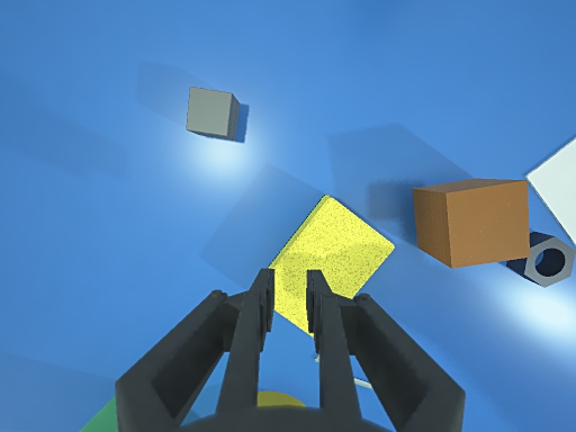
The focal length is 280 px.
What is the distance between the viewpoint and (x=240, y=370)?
0.229ft

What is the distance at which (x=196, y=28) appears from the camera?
0.226 metres

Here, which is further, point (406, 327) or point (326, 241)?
point (406, 327)

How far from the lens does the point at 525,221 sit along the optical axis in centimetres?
19.1

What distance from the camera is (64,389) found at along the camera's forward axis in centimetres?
28.0

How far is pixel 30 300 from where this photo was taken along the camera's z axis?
26.6cm

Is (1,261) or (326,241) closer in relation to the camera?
(326,241)

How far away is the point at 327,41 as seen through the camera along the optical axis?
226mm

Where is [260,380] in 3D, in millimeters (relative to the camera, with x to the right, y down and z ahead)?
(-27, 163, 275)

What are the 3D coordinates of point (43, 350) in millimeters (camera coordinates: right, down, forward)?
(-241, 133, 274)

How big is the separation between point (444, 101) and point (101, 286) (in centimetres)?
34.8

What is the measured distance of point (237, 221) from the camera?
0.250 metres

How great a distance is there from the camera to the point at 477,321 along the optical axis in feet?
0.857

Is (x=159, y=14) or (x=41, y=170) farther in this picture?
(x=41, y=170)

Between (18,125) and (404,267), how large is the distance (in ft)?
1.188

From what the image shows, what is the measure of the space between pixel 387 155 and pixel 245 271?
16.3 centimetres

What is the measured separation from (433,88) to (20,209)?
0.377 metres

